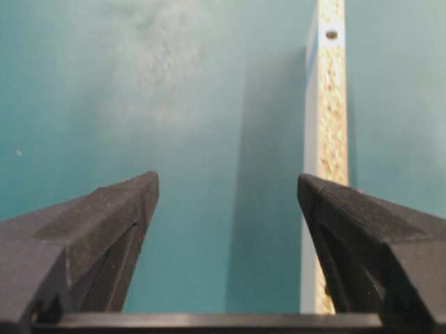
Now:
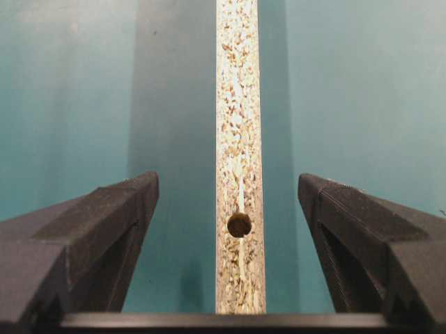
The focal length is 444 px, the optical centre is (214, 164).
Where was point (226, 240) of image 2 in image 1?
[323, 300]
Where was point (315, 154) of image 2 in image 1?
hidden
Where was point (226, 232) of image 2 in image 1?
[323, 294]
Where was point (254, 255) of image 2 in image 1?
hidden
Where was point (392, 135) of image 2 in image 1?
hidden
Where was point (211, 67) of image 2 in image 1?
[298, 163]
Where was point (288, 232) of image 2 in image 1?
hidden
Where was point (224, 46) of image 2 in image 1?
[323, 161]
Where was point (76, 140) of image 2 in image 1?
[195, 212]
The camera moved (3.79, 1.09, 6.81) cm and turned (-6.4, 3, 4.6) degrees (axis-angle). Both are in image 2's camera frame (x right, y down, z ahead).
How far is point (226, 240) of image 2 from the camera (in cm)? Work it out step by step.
Match in image 1: (323, 300)
Lens distortion: small
Corrected for the turn = (323, 300) rotated by (6.4, -3, -4.6) degrees = (304, 238)
Disparity in x = 304 − 226 = 78 px
Pixels from centre = 304 − 214 = 90 px
Depth = (focal length × move right − pixels from centre × move ahead) / disparity = (444 × 3.79 − 90 × 6.81) / 78 = (1682.76 − 612.9) / 78 = 1069.86 / 78 = 13.7 cm
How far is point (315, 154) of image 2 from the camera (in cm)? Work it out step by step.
Match in image 1: hidden, so can't triangulate
Depth by eye ≈ 19.7 cm
